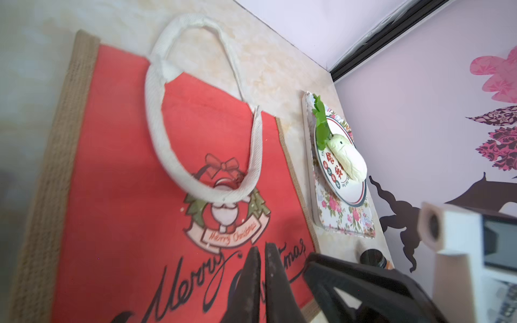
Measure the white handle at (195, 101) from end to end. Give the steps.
Actual span ≈ 22.6 cm
Endpoints: (163, 31), (240, 200)
Apparent span = √((240 - 163)² + (200 - 31)²) = 186 px
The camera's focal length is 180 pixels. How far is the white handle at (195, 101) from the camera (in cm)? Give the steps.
Depth = focal length × actual span / apparent span = 180 × 22.6 / 186 = 21.9 cm
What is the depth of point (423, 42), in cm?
51.9
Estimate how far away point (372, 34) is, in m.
0.595
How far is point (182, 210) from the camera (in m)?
0.172
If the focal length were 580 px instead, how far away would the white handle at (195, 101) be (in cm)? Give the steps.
Depth = focal length × actual span / apparent span = 580 × 22.6 / 186 = 70.5 cm
